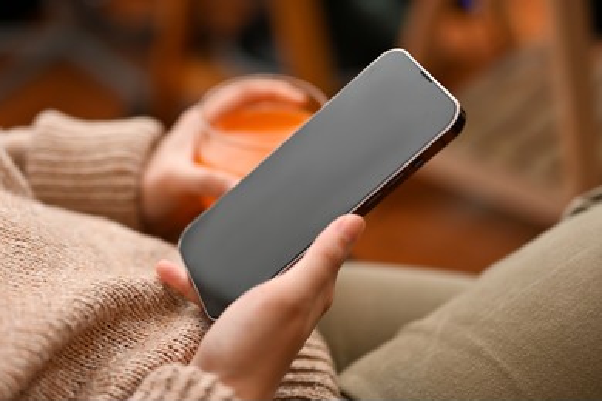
| true length of the smartphone at pixel <320, 176> | 14.9 centimetres |
| the smartphone at pixel <320, 176> distance to camera | 58.8 centimetres |
